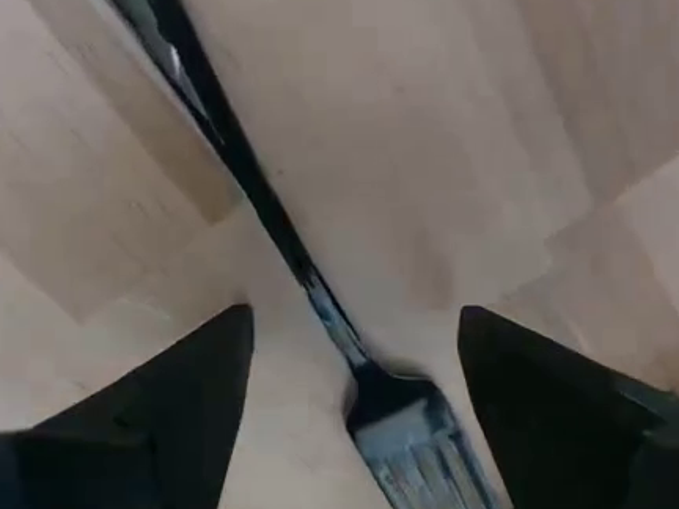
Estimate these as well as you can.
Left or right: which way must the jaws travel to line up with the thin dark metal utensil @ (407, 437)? right
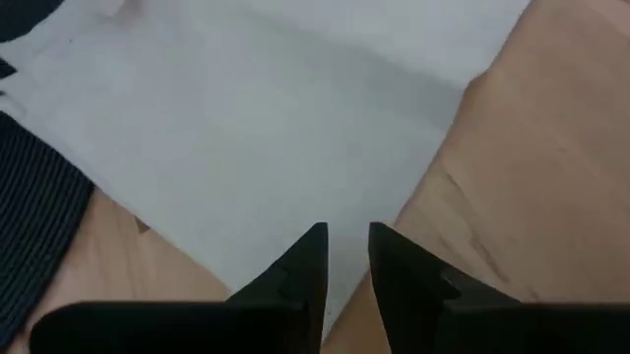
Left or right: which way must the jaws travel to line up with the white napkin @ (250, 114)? left
